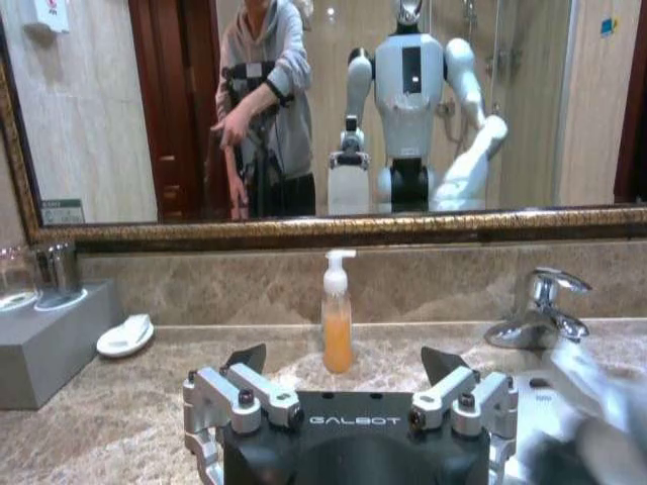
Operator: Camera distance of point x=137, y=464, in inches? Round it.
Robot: 15 inches from the camera.
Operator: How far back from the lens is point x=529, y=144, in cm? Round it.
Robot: It's roughly 221 centimeters from the lens.
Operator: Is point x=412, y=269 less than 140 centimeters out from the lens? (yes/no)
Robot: Yes
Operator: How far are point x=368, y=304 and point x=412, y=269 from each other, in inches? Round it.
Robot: About 4 inches apart.
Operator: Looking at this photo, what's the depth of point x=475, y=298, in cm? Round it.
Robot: 59 centimeters from the camera.
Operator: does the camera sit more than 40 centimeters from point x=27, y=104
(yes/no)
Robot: Yes
